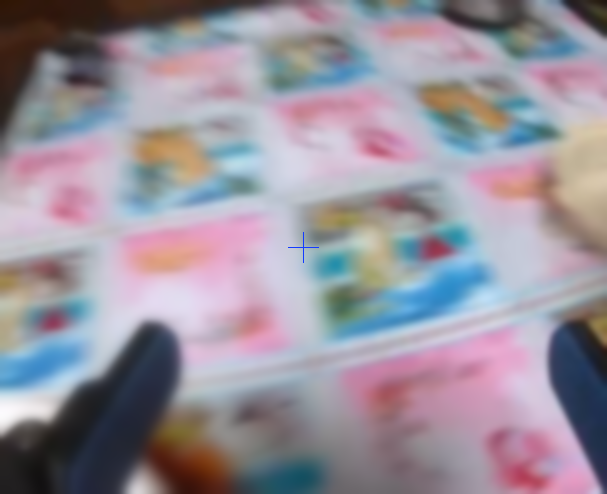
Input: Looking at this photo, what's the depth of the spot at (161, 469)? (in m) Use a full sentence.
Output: From where the picture was taken, the spot at (161, 469) is about 0.281m away.
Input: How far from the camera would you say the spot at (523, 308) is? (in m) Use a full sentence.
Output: Seen from the camera, the spot at (523, 308) lies at a depth of 0.331m.
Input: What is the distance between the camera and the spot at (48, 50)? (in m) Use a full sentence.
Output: Judging by eye, the spot at (48, 50) is 0.679m from the camera.
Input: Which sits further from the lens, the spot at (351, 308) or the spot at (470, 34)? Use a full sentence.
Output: Of the spot at (470, 34) and the spot at (351, 308), the one sitting further away is the spot at (470, 34).
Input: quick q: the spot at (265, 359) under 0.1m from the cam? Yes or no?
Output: no
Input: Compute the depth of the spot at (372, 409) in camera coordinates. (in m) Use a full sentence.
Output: The z-distance from the camera to the spot at (372, 409) is 0.298m.
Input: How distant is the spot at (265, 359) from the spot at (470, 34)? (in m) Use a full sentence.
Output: The direct distance between the spot at (470, 34) and the spot at (265, 359) works out to 0.496m.
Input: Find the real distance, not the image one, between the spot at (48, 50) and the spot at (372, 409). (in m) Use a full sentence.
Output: The actual distance between the spot at (48, 50) and the spot at (372, 409) is close to 0.695m.
